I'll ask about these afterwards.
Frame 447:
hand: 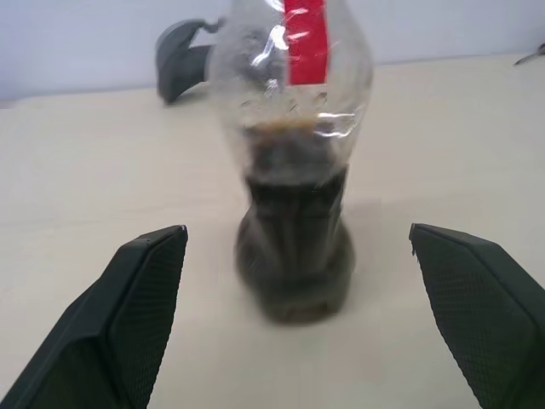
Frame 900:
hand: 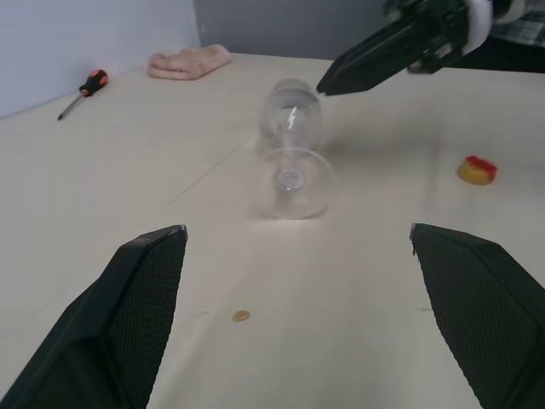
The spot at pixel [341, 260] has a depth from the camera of 0.240 metres.
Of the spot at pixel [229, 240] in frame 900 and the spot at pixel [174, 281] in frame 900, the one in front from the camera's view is the spot at pixel [174, 281] in frame 900.
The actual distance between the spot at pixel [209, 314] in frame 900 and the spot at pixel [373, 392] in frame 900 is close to 0.105 metres.
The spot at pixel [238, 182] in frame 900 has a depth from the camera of 0.329 metres.
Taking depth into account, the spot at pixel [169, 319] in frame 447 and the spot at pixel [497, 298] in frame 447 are 0.073 metres apart.
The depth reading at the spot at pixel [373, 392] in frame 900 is 0.166 metres.
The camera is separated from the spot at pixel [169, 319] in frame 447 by 0.083 metres.
